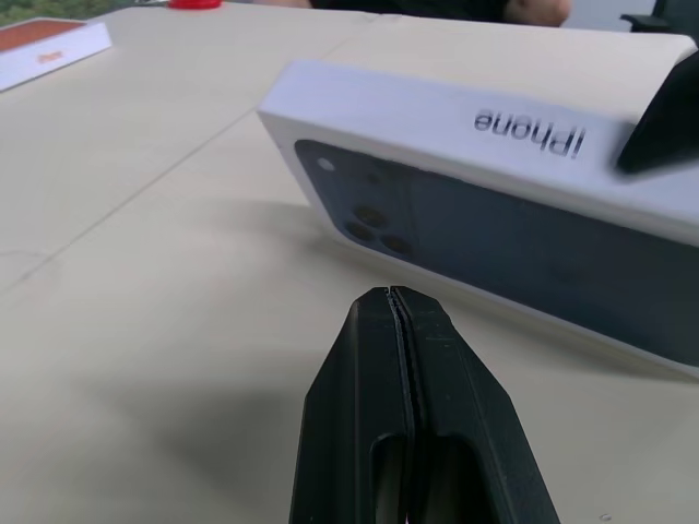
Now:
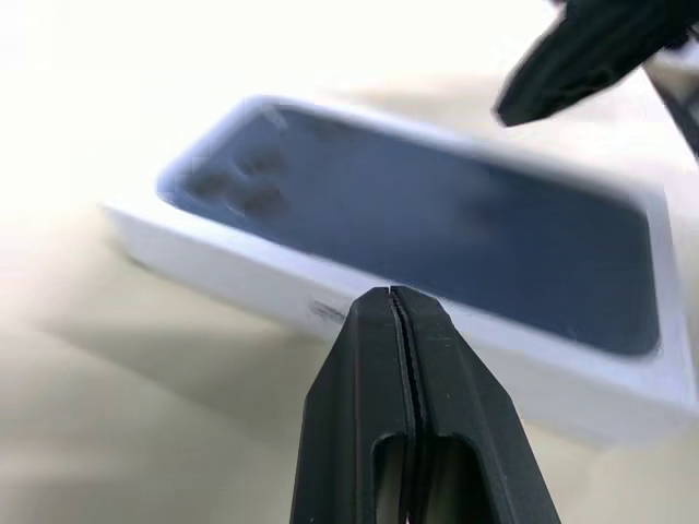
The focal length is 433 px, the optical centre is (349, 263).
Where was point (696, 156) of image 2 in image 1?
out of view
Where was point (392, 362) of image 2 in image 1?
on the gripper
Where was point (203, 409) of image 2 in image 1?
[392, 263]
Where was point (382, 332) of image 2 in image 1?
on the gripper
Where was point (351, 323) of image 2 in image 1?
on the gripper
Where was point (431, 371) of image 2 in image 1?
on the gripper
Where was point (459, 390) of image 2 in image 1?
on the gripper
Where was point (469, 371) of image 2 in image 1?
on the gripper
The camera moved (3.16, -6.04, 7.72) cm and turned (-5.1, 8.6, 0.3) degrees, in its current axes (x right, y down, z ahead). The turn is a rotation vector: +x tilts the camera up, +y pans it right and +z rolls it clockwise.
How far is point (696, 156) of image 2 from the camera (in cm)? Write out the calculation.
Same point in image 1: out of view, so can't triangulate
Depth by eye: about 26.7 cm
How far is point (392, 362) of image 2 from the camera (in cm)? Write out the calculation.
Same point in image 1: it moves with the camera, so can't triangulate
Depth by eye: about 6.7 cm
